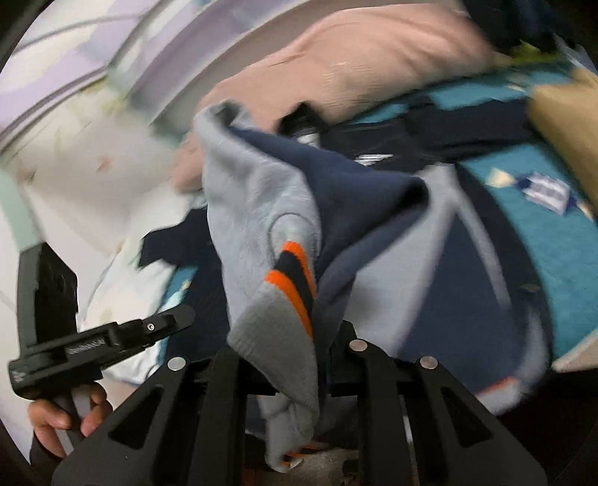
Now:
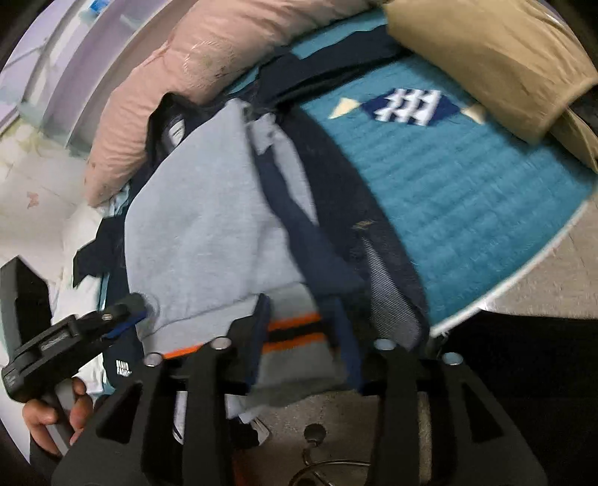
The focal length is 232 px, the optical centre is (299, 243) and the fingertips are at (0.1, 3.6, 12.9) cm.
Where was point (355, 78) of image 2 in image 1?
[502, 151]
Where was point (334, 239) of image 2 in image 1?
[513, 296]
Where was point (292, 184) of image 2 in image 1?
[478, 241]
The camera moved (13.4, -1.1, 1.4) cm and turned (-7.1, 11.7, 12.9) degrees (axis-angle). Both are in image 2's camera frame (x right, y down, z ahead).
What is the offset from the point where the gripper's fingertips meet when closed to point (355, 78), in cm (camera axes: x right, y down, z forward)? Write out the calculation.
In image 1: (502, 151)
Lens distortion: too large to triangulate
Estimated depth ≈ 22.7 cm
Right of the camera ≈ 6.9 cm
Down from the camera ≈ -20.4 cm
From the fingertips = (right, down, depth) − fingertips = (6.9, -20.4, 22.7) − (0.1, 3.6, 12.9) = (6.8, -24.0, 9.8) cm
If I closed now, would that point be between the fingertips? no
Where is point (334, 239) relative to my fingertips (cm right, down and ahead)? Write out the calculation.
In image 1: (513, 296)
Lens distortion: too large to triangulate
Estimated depth ≈ 15.6 cm
Right of the camera = (x − centre x) × depth ÷ focal length = (334 − 299) × 15.6 ÷ 232 = 2.4 cm
Down from the camera = (y − centre y) × depth ÷ focal length = (239 − 243) × 15.6 ÷ 232 = -0.3 cm
From the fingertips = (right, down, depth) − fingertips = (2.4, -0.3, 15.6) − (0.1, 3.6, 12.9) = (2.3, -3.9, 2.7) cm
If I closed now, would that point be between the fingertips? no
